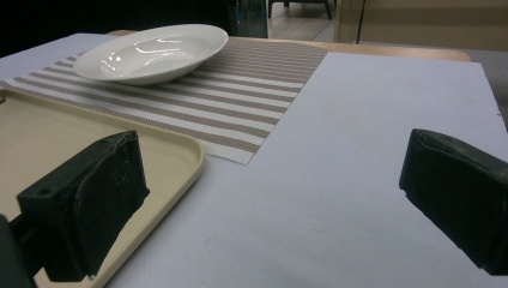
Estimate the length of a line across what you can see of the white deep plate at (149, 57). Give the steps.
True span ≈ 19.4 cm
Edge pixels: (75, 72), (227, 41)
Span in pixels = sqrt((227 - 75)^2 + (72 - 41)^2) = 155 px
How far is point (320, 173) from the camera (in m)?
0.200
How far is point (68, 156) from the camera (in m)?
0.241
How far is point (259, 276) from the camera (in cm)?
14.4
